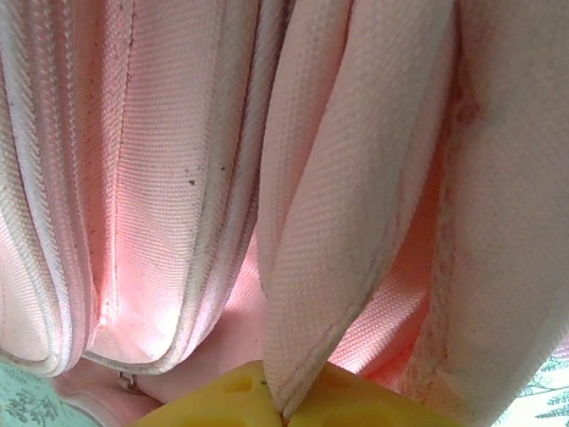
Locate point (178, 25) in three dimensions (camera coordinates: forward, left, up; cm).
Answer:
(8.7, 2.0, 3.5)

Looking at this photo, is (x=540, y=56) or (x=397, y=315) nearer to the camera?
(x=540, y=56)

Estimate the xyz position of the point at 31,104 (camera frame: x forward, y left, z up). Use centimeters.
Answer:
(8.9, 4.8, 2.1)

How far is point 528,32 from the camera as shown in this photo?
0.072 meters

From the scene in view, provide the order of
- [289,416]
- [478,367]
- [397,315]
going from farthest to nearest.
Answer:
[397,315]
[478,367]
[289,416]

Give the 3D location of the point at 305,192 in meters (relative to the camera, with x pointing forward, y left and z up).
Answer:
(0.074, -0.003, 0.003)

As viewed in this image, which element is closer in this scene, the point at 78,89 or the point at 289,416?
the point at 289,416

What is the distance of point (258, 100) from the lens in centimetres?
9.2

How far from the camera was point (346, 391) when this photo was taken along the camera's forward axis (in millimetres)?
77

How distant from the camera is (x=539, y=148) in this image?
0.077 meters

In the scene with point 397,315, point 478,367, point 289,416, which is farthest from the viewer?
point 397,315

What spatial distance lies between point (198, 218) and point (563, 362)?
0.109 meters

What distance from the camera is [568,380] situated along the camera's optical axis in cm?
13.6

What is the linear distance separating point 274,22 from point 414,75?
3.0 cm

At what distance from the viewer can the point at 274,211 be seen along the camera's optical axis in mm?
84

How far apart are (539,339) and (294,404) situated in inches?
1.92

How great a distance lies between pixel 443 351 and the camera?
0.093 metres

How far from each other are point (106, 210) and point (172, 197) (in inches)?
0.85

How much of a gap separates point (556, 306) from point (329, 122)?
0.054 meters

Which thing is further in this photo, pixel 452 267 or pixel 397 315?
pixel 397 315

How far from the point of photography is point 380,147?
6.9 cm

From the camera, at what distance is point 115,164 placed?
0.352ft

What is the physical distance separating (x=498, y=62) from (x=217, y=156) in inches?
2.10
